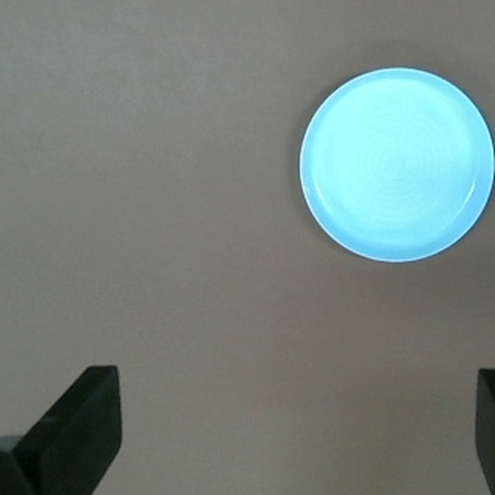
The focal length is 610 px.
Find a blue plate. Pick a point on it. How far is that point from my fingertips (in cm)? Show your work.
Where the fingertips would meet: at (298, 402), depth ≈ 16.4 cm
Blue plate: at (395, 166), depth ≈ 59.4 cm
Ahead = object depth − fingertip depth = 59.4 − 16.4 = 43.0 cm
Right of the fingertips ≈ 6.9 cm
Down from the fingertips ≈ -7.0 cm
Total distance = √(ahead² + right² + down²) = √(43.0² + 6.9² + (-7.0)²) = 44.1 cm
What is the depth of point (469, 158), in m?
0.590
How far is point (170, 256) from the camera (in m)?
0.606
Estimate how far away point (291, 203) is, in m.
0.602
